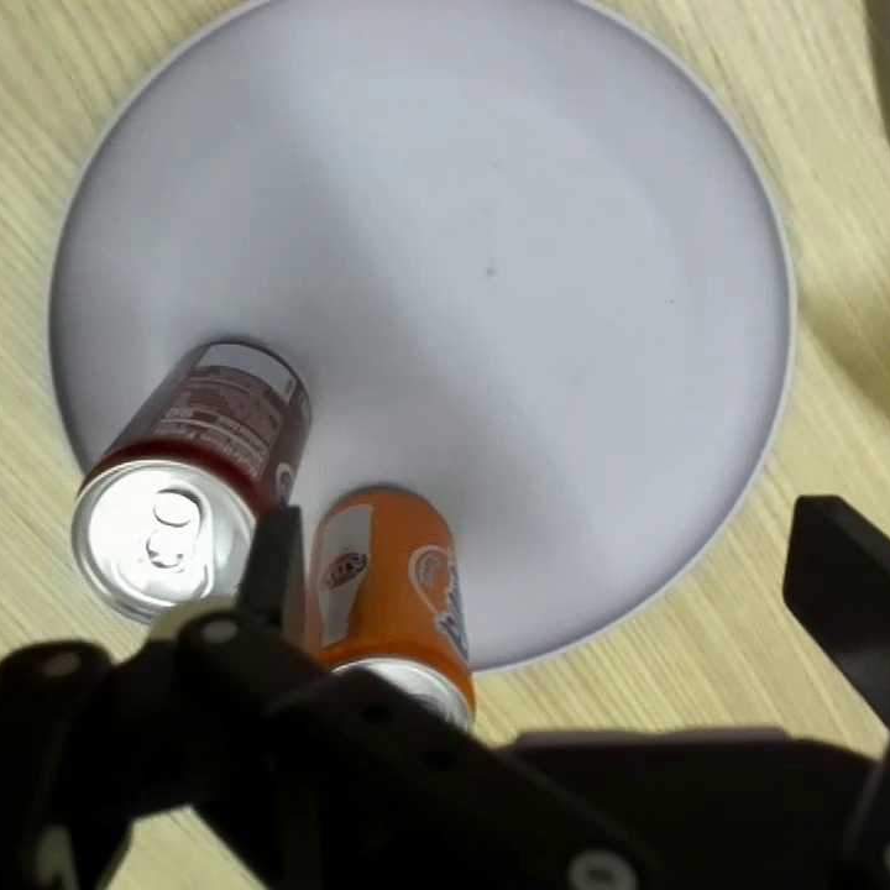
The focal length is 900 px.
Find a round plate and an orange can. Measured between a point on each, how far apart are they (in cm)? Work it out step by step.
Round plate: at (425, 189), depth: about 31.0 cm
Orange can: at (382, 619), depth: about 27.4 cm
Offset in the image plane: about 14.1 cm
Depth offset = 31.0 - 27.4 = 3.6 cm
Distance = sqrt(offset in the image plane^2 + depth offset^2) = sqrt(14.1^2 + 3.6^2) = 14.6 cm
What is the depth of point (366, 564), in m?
0.30
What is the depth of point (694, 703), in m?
0.40
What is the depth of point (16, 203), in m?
0.32
